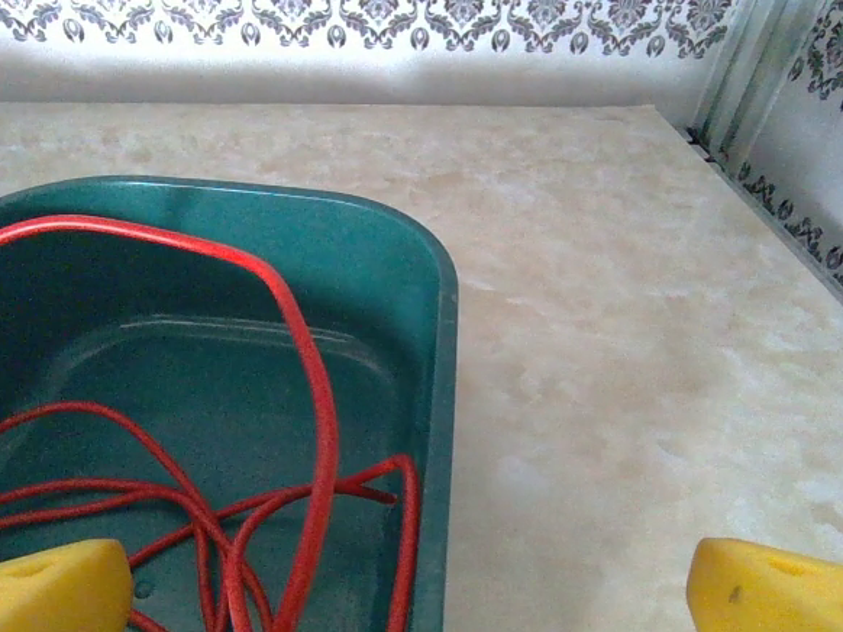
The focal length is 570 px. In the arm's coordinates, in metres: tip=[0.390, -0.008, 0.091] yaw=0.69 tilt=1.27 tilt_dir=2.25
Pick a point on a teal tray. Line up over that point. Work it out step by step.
Teal tray: pixel (448, 364)
Where the gripper would land: (409, 606)
Error right in the picture ≈ 0.009 m
Error up in the picture ≈ 0.061 m
Picture right, in the arm's axes = (cos(yaw), sin(yaw)) = (cos(0.69), sin(0.69)) = (0.771, 0.637)
Picture up, in the arm's axes = (-sin(yaw), cos(yaw)) = (-0.637, 0.771)
Move = error right * picture right + error up * picture up = 0.009 * (0.771, 0.637) + 0.061 * (-0.637, 0.771) = (-0.032, 0.053) m
Target = tip + move = (0.390, -0.008) + (-0.032, 0.053) = (0.358, 0.045) m
Distance to move = sqrt((-0.032)^2 + 0.053^2) = 0.062 m
Lined up before moving (within 0.02 m)? 0.062 >= 0.02, so no
